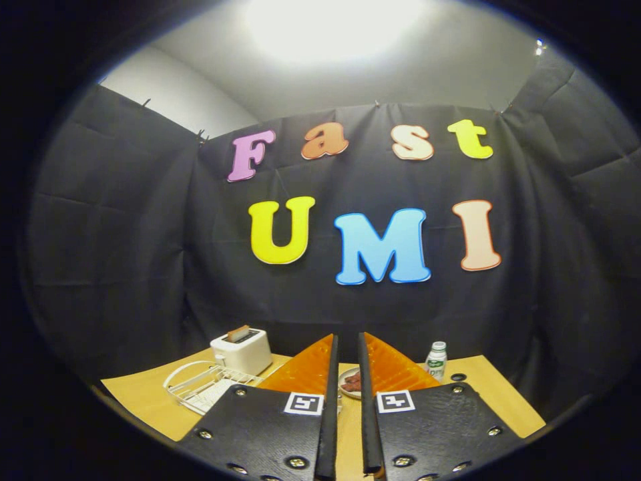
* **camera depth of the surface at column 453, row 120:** 798 millimeters
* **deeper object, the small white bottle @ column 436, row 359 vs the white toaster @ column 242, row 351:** the white toaster
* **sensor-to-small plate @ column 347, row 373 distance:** 590 millimeters
